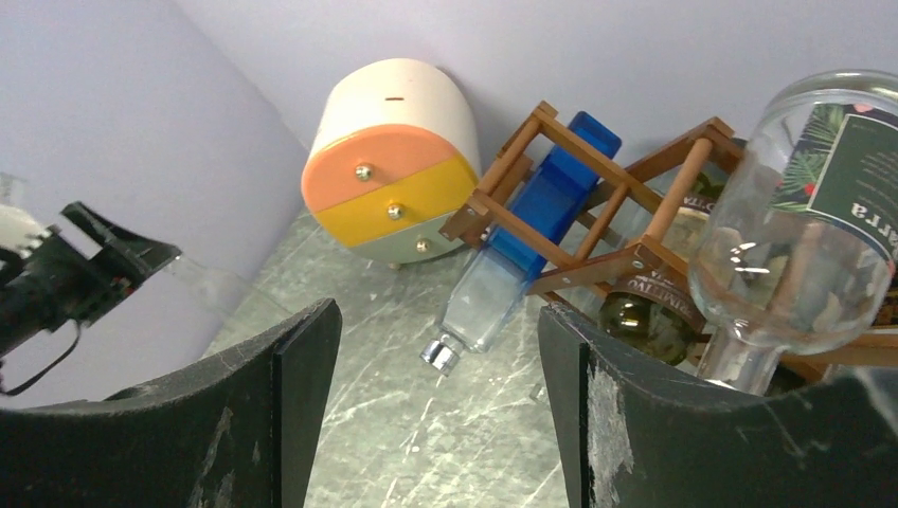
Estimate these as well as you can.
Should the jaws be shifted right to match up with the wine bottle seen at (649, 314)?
yep
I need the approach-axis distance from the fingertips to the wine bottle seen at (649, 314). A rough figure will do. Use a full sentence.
The along-axis distance from the fingertips to the wine bottle seen at (649, 314) works out to 4 in.
